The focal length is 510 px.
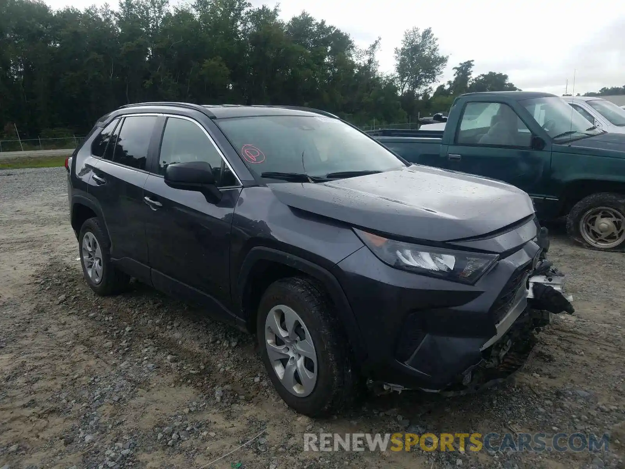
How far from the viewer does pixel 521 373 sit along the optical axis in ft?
11.0

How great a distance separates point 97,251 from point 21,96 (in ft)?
182

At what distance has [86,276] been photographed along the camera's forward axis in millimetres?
5141

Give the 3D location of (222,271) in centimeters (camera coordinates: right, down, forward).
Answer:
(-58, 24, 330)

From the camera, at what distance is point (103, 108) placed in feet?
174

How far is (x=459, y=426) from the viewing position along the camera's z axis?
287 centimetres

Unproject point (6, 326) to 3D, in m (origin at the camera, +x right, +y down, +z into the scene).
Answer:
(-2.64, 0.79, 4.40)

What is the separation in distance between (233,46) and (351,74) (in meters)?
19.0

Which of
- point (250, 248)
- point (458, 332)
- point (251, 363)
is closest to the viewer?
point (458, 332)

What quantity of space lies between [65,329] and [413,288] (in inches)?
128

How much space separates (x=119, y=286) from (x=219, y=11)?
64289 mm

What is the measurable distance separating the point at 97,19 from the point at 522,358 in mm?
60665

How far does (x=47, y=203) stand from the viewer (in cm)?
1061

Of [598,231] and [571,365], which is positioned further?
[598,231]

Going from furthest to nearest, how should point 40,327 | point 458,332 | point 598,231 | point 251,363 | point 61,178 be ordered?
point 61,178
point 598,231
point 40,327
point 251,363
point 458,332

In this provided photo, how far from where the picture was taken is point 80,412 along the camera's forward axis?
3115 millimetres

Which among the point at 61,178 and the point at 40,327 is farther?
the point at 61,178

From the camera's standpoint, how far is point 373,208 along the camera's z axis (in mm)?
2686

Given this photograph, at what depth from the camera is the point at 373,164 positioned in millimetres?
3812

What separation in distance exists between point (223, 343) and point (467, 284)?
218 centimetres

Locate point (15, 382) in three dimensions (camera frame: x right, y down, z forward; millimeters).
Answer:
(-2036, 1013, 3494)

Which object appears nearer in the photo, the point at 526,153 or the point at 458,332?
the point at 458,332

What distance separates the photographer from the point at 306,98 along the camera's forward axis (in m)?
65.4
